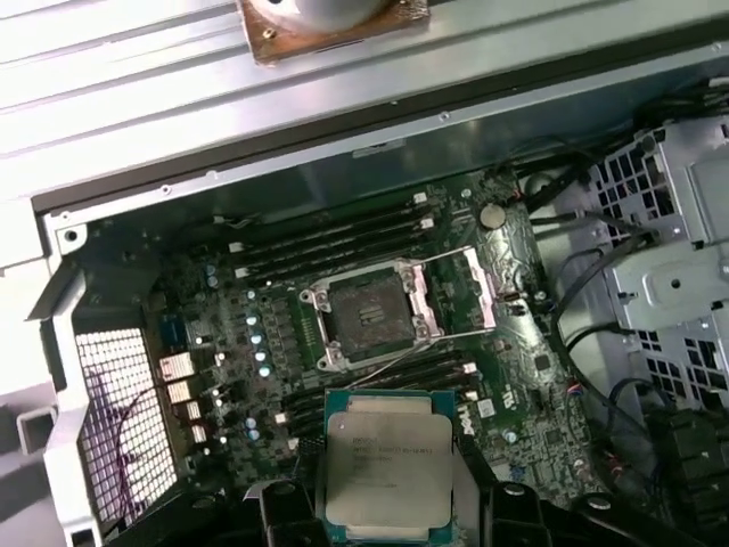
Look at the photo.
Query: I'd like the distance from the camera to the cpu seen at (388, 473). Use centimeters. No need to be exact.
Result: The depth is 15 centimeters.
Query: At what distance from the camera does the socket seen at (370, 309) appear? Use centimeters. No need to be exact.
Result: Roughly 36 centimeters from the viewpoint.
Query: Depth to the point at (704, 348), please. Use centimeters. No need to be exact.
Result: 29 centimeters from the camera.
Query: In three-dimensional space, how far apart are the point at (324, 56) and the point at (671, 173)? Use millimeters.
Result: That's roughly 285 millimeters.
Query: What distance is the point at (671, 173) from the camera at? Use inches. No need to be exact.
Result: The depth is 11 inches.
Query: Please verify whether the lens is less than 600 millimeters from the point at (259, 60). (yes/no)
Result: yes
